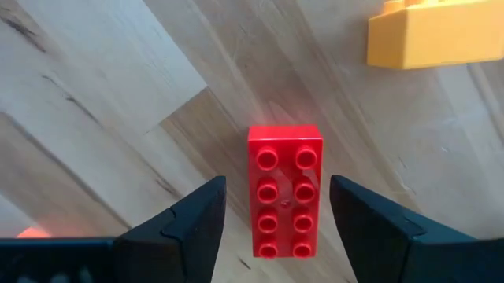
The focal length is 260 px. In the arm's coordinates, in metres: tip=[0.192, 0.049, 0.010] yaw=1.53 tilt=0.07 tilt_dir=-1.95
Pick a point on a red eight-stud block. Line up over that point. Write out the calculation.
Red eight-stud block: pixel (285, 201)
Where the gripper would land: (282, 184)
Error right in the picture ~ 0.002 m
Error up in the picture ~ -0.008 m
Picture right, in the arm's axes = (cos(yaw), sin(yaw)) = (cos(1.53), sin(1.53)) = (0.041, 0.999)
Picture up, in the arm's axes = (-sin(yaw), cos(yaw)) = (-0.999, 0.041)
Move = error right * picture right + error up * picture up = 0.002 * (0.041, 0.999) + (-0.008) * (-0.999, 0.041) = (0.008, 0.002) m
New position = tip + move = (0.192, 0.049) + (0.008, 0.002) = (0.200, 0.051) m
Distance to move = sqrt(0.008**2 + 0.002**2) = 0.008 m
Lined up to begin with (within 0.02 m)? 0.008 < 0.02, so yes
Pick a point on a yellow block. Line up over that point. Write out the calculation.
Yellow block: pixel (432, 32)
Where the gripper would land: (282, 184)
Error right in the picture ~ 0.046 m
Error up in the picture ~ 0.060 m
Picture right, in the arm's axes = (cos(yaw), sin(yaw)) = (cos(1.53), sin(1.53)) = (0.041, 0.999)
Picture up, in the arm's axes = (-sin(yaw), cos(yaw)) = (-0.999, 0.041)
Move = error right * picture right + error up * picture up = 0.046 * (0.041, 0.999) + 0.060 * (-0.999, 0.041) = (-0.058, 0.048) m
New position = tip + move = (0.192, 0.049) + (-0.058, 0.048) = (0.134, 0.097) m
Distance to move = sqrt((-0.058)**2 + 0.048**2) = 0.075 m
Lined up to begin with (within 0.02 m)? 0.075 >= 0.02, so no
